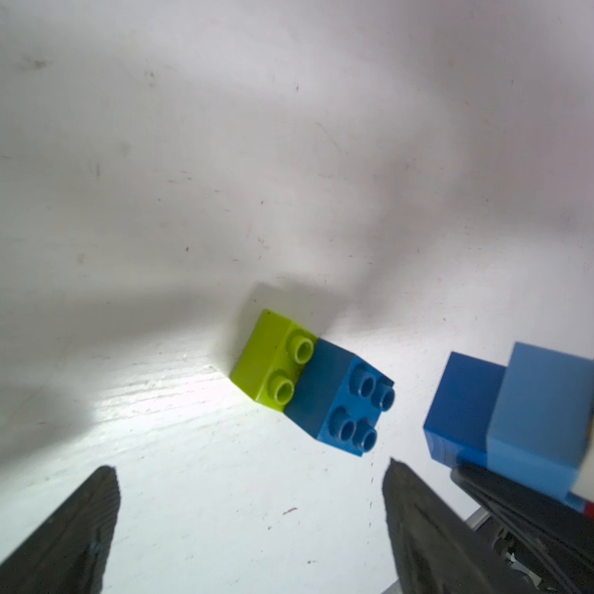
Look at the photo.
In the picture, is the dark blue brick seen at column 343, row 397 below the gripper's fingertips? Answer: No.
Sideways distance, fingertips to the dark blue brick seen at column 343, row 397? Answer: From here, 3.3 cm right.
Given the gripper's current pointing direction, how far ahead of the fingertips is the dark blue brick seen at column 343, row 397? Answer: Something like 3.2 cm.
